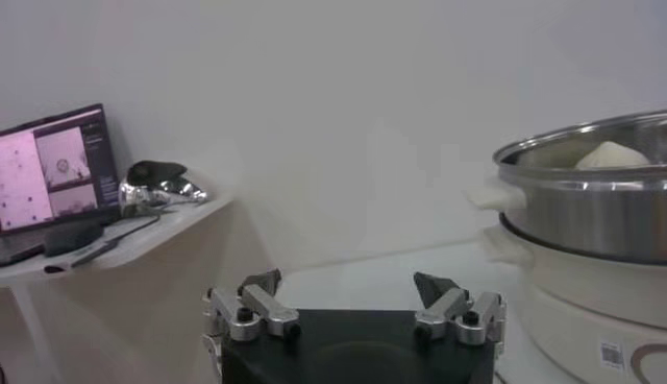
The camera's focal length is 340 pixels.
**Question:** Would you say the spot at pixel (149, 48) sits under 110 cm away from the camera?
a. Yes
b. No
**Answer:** a

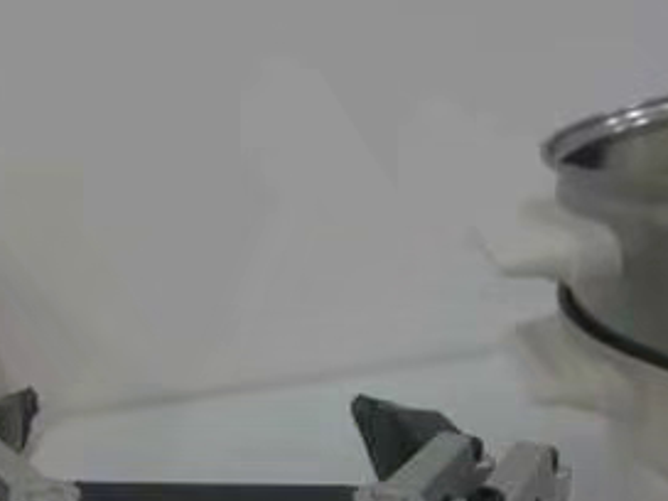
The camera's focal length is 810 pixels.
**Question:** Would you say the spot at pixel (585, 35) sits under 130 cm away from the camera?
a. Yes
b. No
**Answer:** a

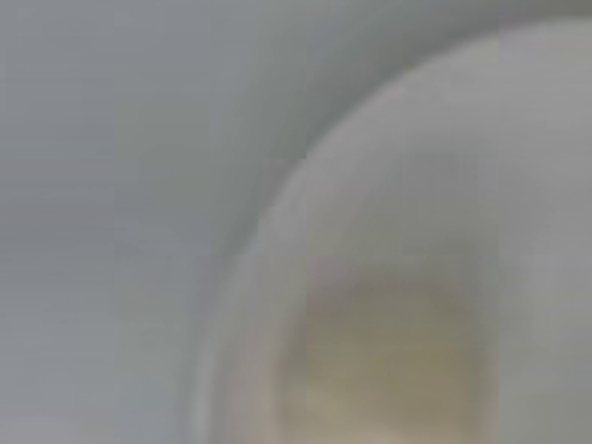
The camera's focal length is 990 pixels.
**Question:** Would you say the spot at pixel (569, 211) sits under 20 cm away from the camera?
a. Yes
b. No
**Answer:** b

